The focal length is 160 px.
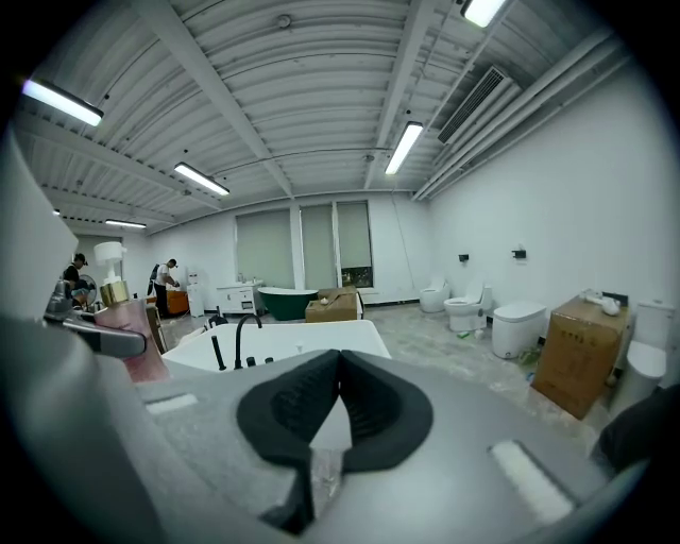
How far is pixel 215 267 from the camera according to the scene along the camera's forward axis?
3598 millimetres

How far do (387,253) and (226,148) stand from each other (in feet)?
12.16

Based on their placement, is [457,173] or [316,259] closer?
[457,173]

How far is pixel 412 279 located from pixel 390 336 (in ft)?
6.46

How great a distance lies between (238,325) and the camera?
2.418ft

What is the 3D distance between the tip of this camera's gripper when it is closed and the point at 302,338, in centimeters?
137.3

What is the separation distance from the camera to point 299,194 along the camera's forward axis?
3452 millimetres

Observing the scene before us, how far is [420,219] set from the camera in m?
3.68

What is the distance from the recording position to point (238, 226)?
12.285 feet

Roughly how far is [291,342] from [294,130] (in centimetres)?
259.6

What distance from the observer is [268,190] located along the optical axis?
3344 millimetres

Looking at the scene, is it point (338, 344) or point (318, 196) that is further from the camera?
point (318, 196)

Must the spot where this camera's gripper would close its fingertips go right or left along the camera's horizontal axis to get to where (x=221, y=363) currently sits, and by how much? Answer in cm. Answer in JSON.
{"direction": "left", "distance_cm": 62.6}

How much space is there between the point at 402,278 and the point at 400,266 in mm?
312

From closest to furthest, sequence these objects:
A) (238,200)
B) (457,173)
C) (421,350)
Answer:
(421,350), (457,173), (238,200)

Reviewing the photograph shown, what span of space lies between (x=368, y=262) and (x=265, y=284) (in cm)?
259.7

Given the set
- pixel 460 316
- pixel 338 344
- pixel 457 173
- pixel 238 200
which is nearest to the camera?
pixel 338 344

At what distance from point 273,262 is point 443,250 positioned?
4.03 meters

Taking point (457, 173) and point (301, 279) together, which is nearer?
point (457, 173)

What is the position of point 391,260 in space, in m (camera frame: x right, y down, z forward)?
(1.205, -0.219, 3.729)

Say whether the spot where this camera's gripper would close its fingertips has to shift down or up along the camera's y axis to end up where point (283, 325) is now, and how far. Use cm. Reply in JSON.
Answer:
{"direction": "down", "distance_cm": 44.3}

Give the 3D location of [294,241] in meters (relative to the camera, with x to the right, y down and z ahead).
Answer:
(-1.093, -0.673, 3.703)

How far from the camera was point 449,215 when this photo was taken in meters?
2.89

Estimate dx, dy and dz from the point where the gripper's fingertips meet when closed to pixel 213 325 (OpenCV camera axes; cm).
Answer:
(-146.2, 58.7, 140.1)

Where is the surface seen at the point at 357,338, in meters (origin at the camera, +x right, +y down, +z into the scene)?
(0.142, 0.588, 1.314)

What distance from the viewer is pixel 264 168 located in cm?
248.0

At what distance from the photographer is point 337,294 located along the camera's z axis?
2373 mm
